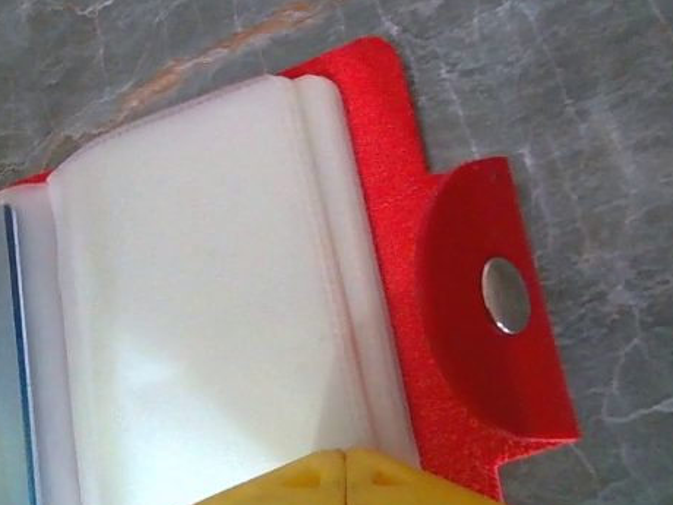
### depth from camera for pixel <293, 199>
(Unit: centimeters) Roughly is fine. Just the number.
10

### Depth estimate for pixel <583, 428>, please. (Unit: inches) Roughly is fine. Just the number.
3

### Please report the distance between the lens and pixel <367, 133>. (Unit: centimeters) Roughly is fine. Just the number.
10

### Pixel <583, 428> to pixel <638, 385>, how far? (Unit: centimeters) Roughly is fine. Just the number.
1

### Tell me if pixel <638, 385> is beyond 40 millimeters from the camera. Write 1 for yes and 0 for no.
1

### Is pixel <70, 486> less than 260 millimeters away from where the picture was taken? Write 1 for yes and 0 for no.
1

